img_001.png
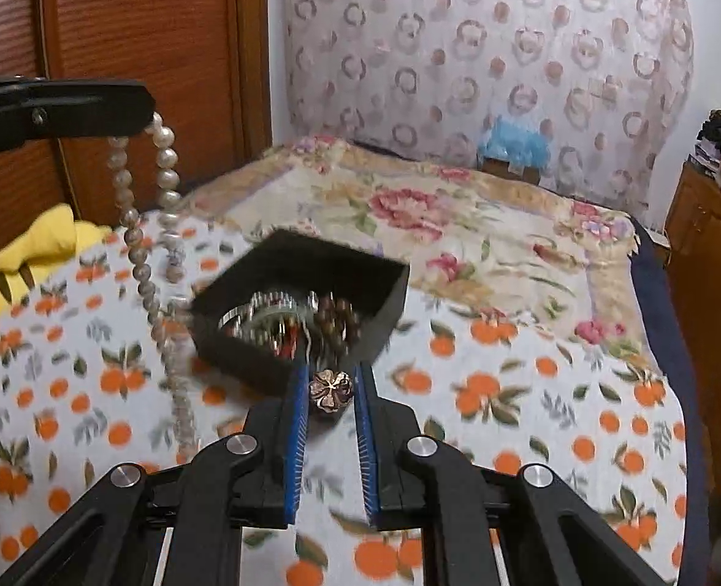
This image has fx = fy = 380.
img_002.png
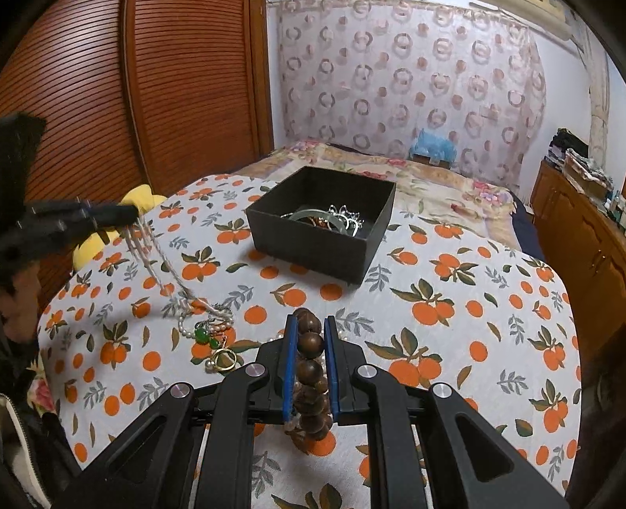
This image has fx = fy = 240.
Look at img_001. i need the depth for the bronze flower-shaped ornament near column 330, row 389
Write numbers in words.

thirteen centimetres

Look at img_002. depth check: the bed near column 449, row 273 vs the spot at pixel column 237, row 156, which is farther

the spot at pixel column 237, row 156

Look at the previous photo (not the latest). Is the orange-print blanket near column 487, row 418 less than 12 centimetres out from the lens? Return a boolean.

false

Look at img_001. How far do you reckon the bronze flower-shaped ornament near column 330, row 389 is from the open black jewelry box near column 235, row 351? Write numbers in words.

fourteen centimetres

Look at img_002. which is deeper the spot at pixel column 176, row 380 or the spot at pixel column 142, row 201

the spot at pixel column 142, row 201

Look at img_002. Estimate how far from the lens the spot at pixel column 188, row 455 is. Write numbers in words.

four centimetres

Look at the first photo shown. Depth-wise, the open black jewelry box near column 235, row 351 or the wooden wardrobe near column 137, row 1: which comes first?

the open black jewelry box

